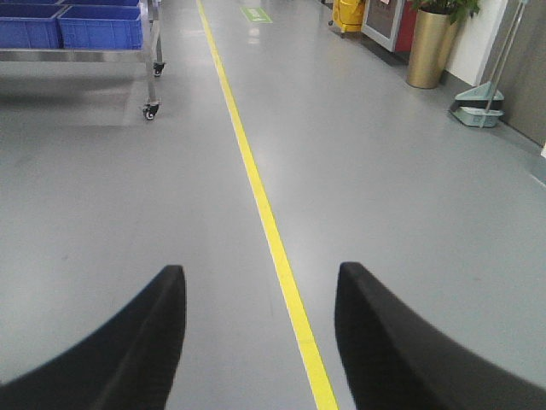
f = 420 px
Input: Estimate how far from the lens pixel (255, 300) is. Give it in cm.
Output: 140.8 cm
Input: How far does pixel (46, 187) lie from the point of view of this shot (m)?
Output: 1.880 m
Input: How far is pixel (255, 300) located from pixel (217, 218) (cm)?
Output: 46.3 cm
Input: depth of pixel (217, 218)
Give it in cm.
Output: 176.3 cm
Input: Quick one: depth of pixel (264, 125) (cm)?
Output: 253.2 cm
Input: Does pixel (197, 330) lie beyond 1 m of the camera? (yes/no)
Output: yes
